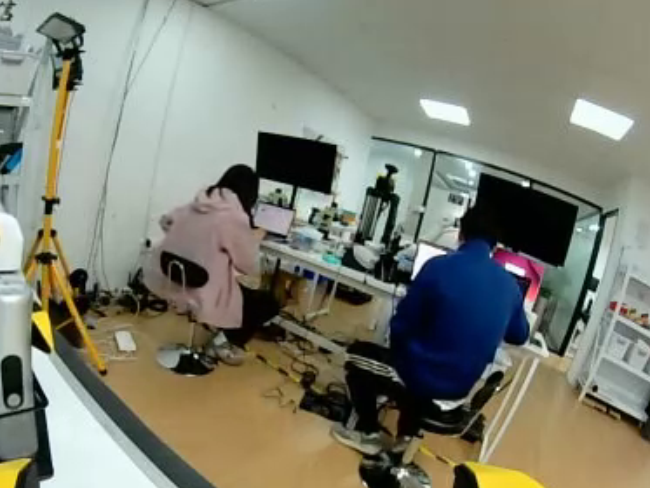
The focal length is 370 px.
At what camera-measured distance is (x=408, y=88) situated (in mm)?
4173

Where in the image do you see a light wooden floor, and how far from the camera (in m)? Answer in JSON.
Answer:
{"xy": [255, 460], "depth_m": 1.324}

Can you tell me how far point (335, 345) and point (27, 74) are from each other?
240.8cm

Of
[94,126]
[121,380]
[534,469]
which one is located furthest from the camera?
[94,126]

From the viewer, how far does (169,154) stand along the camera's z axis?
2843mm

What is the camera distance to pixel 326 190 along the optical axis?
2.53 metres

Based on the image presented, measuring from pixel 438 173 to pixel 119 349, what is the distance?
5.21 m

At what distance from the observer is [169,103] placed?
2.73 meters

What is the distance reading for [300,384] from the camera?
2075 mm

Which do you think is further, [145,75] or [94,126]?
[145,75]

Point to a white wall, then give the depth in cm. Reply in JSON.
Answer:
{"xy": [187, 100], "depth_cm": 287.4}

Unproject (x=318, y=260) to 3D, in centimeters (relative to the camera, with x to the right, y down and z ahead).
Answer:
(-3.8, 9.0, 201.2)

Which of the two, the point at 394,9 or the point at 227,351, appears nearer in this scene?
the point at 227,351

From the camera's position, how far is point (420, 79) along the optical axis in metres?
3.83

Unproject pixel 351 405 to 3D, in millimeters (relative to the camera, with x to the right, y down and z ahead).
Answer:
(158, 811, 1757)

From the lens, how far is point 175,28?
2.57 meters

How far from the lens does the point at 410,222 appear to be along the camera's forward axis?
5.90m

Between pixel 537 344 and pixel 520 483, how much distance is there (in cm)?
179.7

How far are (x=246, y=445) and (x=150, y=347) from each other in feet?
3.17
